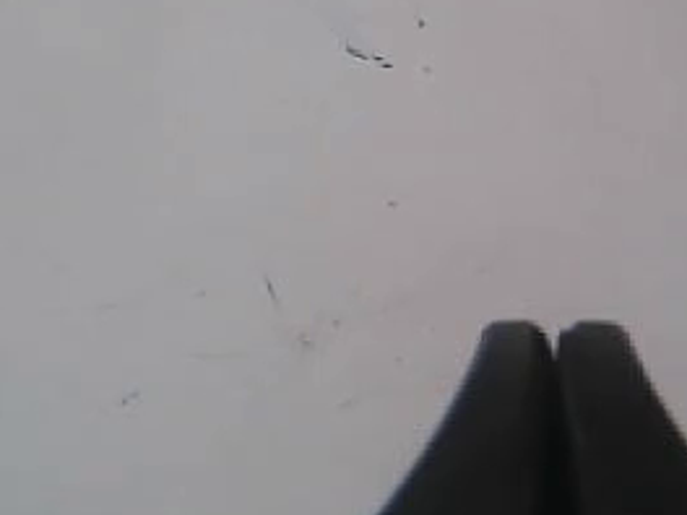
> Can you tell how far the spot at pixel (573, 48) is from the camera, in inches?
12.1 inches
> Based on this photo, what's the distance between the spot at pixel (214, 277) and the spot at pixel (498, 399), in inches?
7.4 inches
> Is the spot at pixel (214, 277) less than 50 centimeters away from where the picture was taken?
yes
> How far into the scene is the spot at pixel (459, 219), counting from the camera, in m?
0.281 meters
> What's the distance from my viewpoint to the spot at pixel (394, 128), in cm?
30.2 centimeters
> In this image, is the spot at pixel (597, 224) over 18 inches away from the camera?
no
